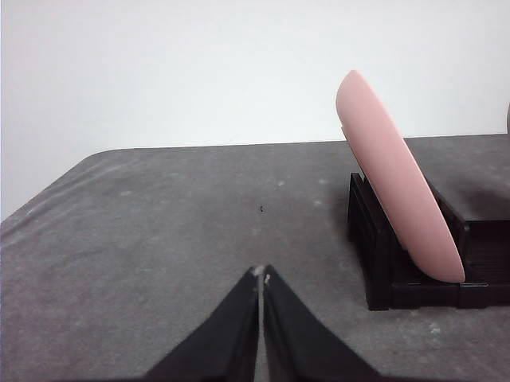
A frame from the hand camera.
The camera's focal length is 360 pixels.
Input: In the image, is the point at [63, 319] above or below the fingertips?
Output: Below.
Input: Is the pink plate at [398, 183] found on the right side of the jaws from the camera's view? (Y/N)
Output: Y.
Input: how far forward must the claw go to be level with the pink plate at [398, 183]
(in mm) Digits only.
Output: 112
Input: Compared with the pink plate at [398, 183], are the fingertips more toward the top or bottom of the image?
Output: Bottom.
